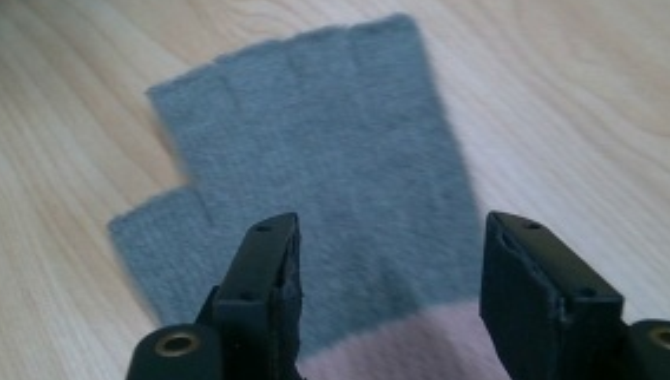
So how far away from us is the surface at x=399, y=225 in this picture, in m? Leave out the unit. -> 0.156
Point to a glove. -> x=343, y=159
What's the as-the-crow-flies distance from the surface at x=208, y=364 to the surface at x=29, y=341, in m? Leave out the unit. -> 0.121
